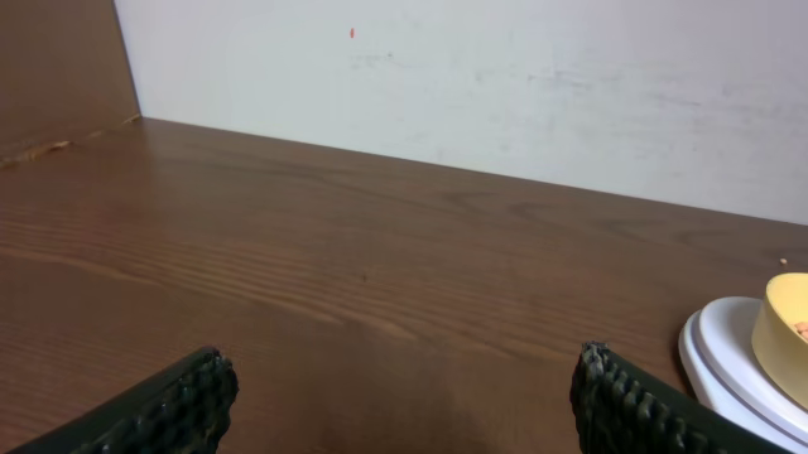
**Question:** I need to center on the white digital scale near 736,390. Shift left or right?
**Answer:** right

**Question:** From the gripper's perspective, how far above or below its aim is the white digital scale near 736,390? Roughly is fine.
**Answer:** down 14 cm

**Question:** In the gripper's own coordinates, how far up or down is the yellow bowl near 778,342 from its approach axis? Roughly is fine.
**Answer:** down 11 cm

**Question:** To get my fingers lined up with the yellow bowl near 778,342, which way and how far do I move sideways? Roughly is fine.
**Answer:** right 24 cm

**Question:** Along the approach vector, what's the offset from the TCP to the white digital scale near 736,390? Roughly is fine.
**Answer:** 12 cm

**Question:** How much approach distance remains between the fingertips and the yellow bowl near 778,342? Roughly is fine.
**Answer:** 13 cm

